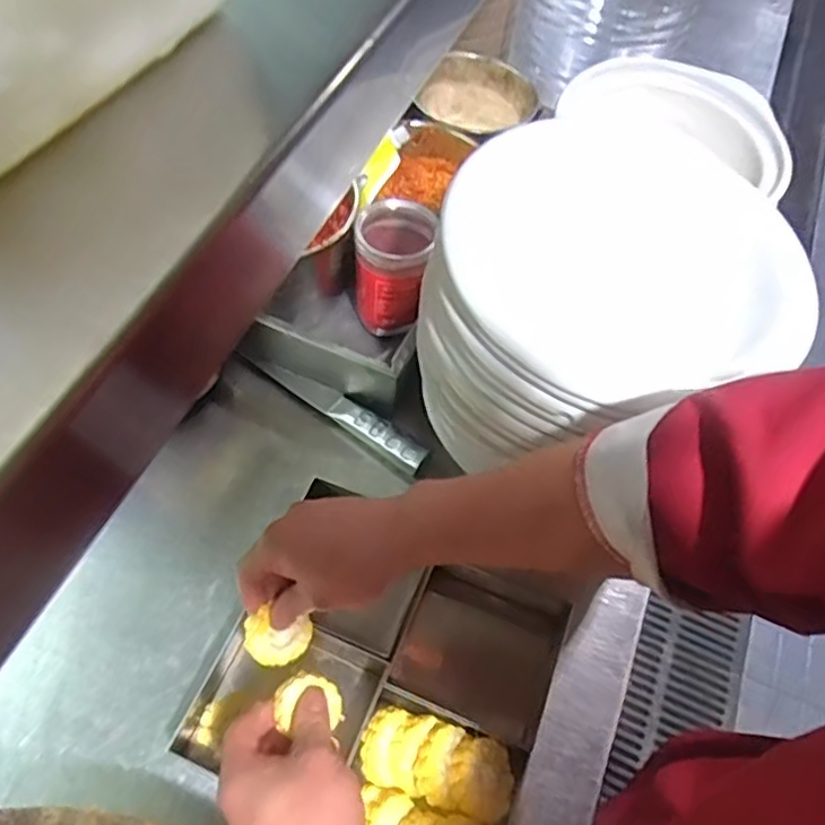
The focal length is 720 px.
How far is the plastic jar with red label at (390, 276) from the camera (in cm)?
74.4
